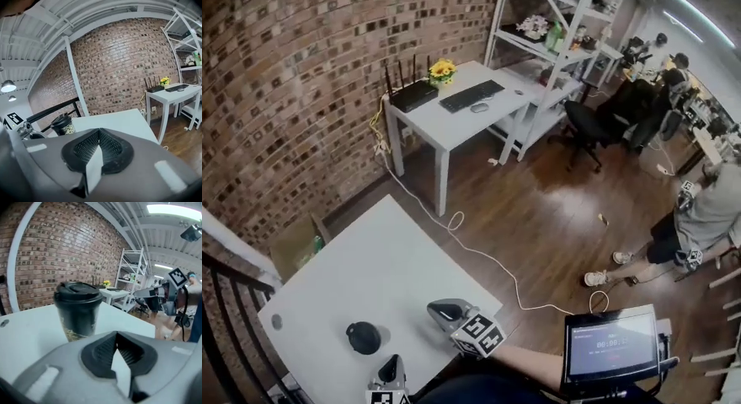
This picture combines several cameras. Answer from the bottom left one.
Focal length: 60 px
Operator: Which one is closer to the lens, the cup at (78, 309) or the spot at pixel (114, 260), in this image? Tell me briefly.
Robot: Going with the cup at (78, 309).
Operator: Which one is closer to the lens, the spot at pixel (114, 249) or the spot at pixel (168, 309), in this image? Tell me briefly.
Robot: Going with the spot at pixel (168, 309).
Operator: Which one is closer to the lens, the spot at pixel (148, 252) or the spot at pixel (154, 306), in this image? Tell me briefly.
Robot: Going with the spot at pixel (154, 306).
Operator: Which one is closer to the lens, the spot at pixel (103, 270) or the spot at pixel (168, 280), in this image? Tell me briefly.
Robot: Going with the spot at pixel (168, 280).
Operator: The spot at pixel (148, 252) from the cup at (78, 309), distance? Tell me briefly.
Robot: Somewhere around 124.1 inches.
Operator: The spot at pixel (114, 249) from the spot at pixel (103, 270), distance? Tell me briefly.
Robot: They're about 24.6 inches apart.
